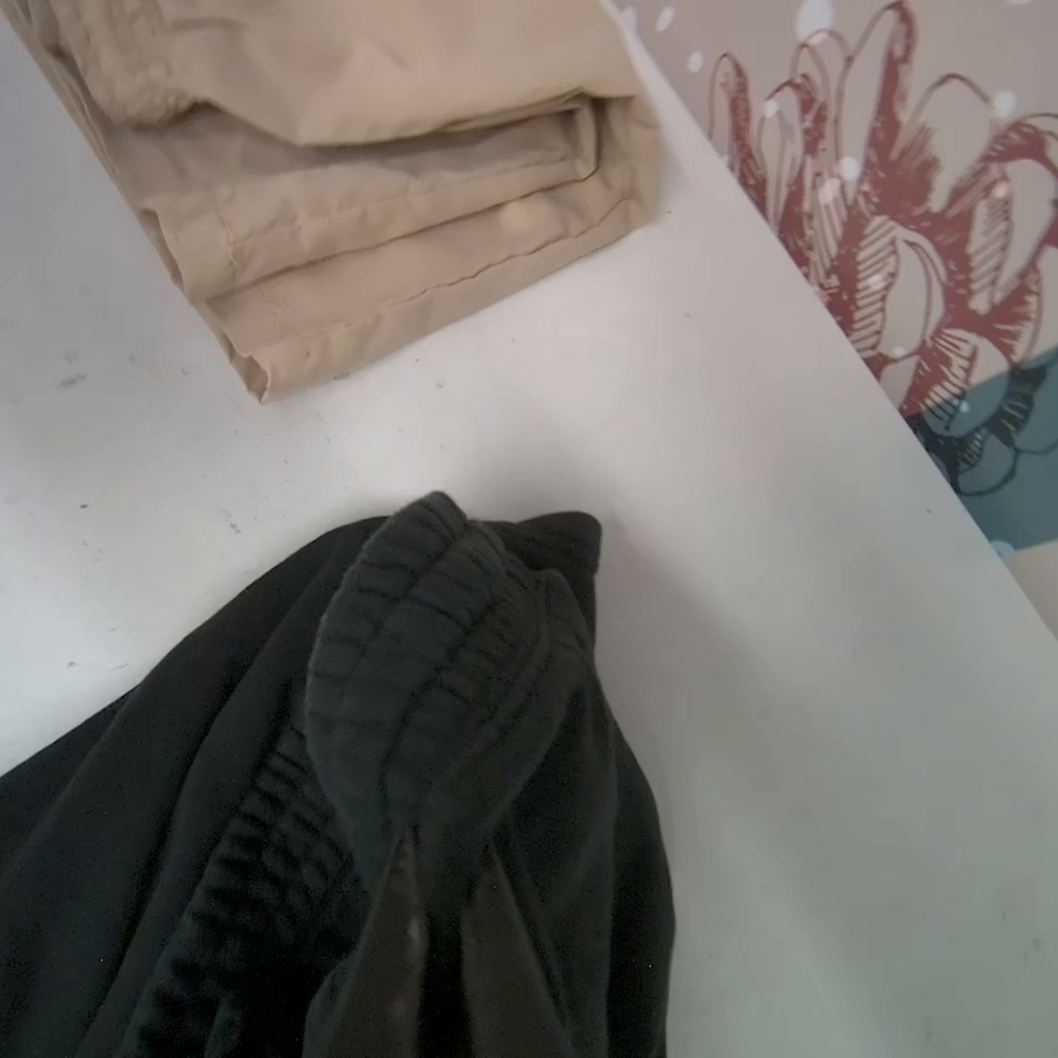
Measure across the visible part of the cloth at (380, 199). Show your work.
Real size: about 25.4 cm
Edge pixels: (126, 199), (654, 199)
Size in the image = 654 - 126 = 528 px
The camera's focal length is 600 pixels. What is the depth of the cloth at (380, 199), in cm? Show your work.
Distance from the camera = focal length * real size / size in the image = 600 * 25.4 / 528 = 28.9 cm
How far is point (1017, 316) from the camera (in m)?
0.28
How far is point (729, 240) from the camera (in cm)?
33.5
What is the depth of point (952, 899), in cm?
27.2
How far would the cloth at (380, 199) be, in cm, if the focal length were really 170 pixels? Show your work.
Distance from the camera = focal length * real size / size in the image = 170 * 25.4 / 528 = 8.2 cm
